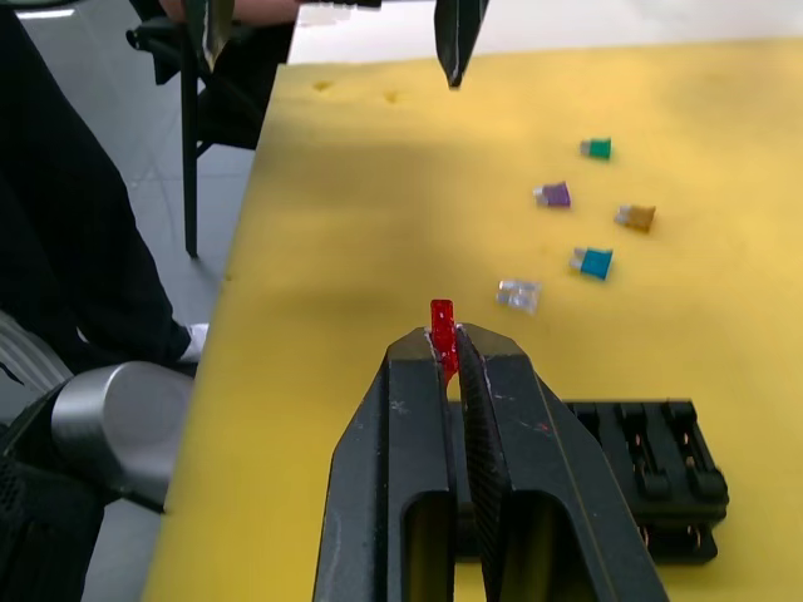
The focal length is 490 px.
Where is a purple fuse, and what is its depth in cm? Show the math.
Position in the image: (553, 195)
Opposite edges: (536, 199), (569, 193)
Apparent size = √((569 - 536)² + (199 - 193)²) = 34 px
Actual size ≈ 1.9 cm
Distance = focal length · actual size / apparent size = 490 · 1.9 / 34 = 27.4 cm
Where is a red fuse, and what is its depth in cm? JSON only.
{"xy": [444, 335], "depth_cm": 10.0}
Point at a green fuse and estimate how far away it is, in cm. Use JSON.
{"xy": [597, 147], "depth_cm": 30.7}
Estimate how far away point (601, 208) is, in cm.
27.6
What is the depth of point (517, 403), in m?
0.07
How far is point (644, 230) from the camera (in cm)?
26.1
